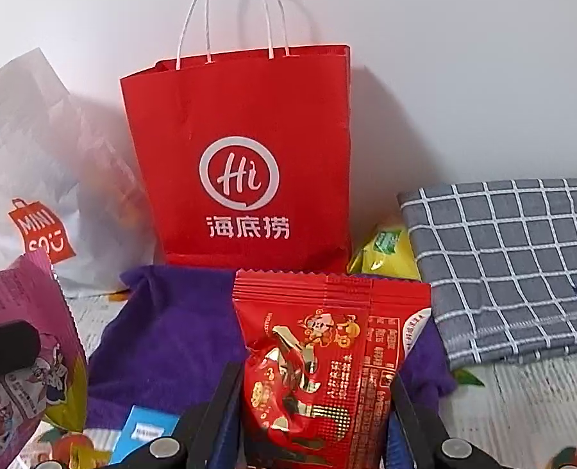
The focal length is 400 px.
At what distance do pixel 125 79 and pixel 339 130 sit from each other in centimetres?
22.2

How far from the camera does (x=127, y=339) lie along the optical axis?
1.312 ft

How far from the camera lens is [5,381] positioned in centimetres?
11.7

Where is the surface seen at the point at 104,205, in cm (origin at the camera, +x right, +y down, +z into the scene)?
(-21.8, -3.7, 43.4)

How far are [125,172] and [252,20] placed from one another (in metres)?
0.247

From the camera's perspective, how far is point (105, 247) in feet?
1.473

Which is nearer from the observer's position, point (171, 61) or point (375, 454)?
point (375, 454)

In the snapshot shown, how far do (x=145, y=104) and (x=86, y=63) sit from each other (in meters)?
0.202

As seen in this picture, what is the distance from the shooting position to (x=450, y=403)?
0.319 meters

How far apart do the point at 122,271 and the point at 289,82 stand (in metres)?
0.309

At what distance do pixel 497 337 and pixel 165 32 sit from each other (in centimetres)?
52.2

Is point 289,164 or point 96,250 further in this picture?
point 96,250

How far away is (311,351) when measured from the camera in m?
0.097

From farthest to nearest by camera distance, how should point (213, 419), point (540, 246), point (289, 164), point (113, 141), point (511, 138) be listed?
point (113, 141) → point (511, 138) → point (540, 246) → point (289, 164) → point (213, 419)

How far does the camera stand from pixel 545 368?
1.111 feet

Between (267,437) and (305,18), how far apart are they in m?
0.455

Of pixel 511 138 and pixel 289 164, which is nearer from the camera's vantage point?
pixel 289 164

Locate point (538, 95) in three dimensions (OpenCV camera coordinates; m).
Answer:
(0.324, -0.193, 0.426)

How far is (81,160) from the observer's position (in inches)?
15.89

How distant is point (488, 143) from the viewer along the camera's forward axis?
18.59 inches

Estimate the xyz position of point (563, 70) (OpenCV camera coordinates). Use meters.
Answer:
(0.356, -0.230, 0.399)

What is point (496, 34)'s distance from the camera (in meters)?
0.396

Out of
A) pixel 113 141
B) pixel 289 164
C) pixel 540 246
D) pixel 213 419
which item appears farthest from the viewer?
pixel 113 141
